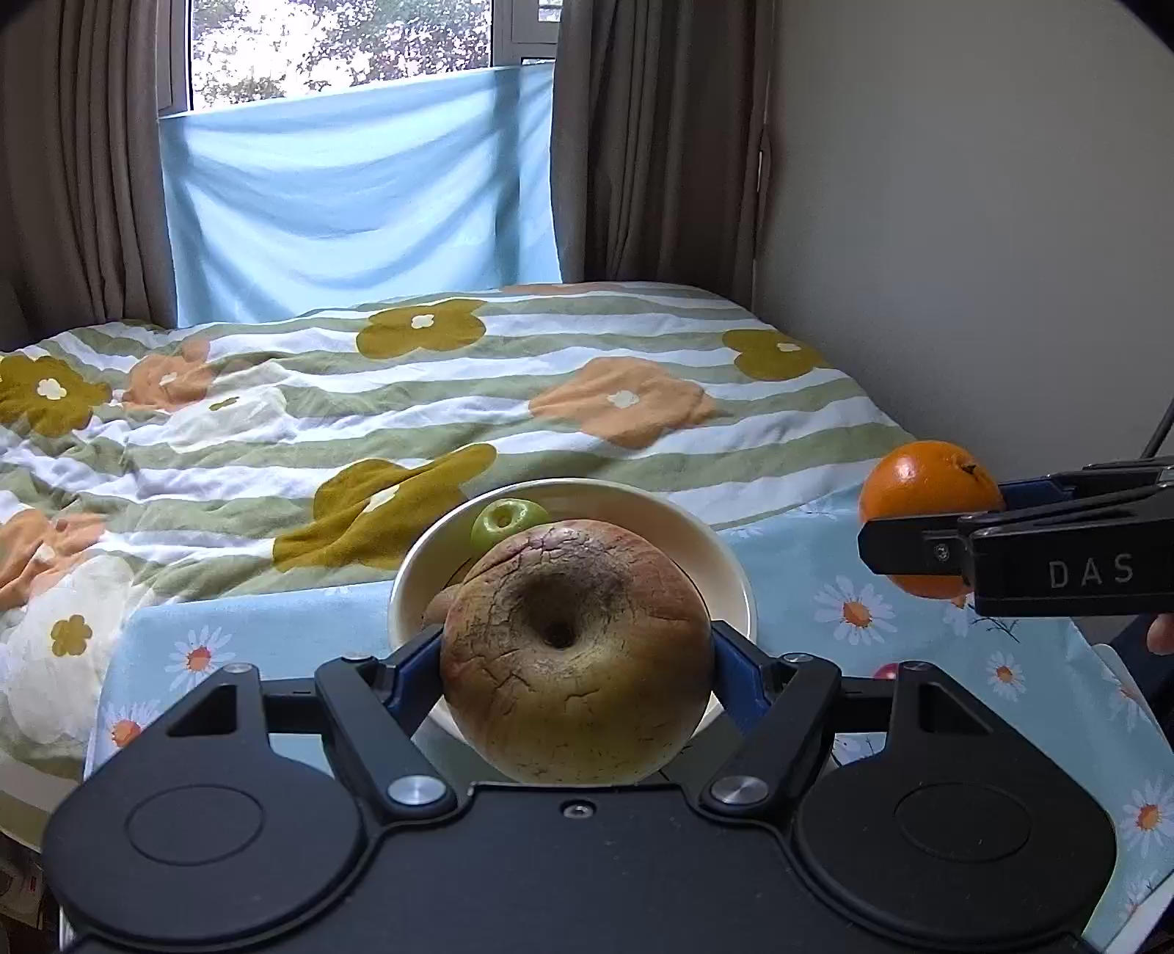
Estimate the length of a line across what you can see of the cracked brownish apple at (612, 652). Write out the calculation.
True size: about 6.2 cm
Endpoints: (442, 648), (712, 655)
Size in the image = sqrt((712 - 442)^2 + (655 - 648)^2) = 270 px
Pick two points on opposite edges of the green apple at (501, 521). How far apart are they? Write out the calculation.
True size: about 4.3 cm
Endpoints: (470, 537), (538, 504)
Size in the image = sqrt((538 - 470)^2 + (537 - 504)^2) = 76 px
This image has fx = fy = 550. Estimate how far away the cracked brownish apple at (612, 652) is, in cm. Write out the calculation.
Distance = focal length * true size / size in the image = 550 * 6.2 / 270 = 12.6 cm
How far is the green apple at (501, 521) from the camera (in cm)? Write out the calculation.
Distance = focal length * true size / size in the image = 550 * 4.3 / 76 = 31.1 cm
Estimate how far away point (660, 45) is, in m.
0.981
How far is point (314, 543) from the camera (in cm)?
60.5
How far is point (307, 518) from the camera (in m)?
0.655
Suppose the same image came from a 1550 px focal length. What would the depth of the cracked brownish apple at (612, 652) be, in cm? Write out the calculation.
Distance = focal length * true size / size in the image = 1550 * 6.2 / 270 = 35.6 cm
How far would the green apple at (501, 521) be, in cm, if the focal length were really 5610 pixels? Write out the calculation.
Distance = focal length * true size / size in the image = 5610 * 4.3 / 76 = 317.4 cm
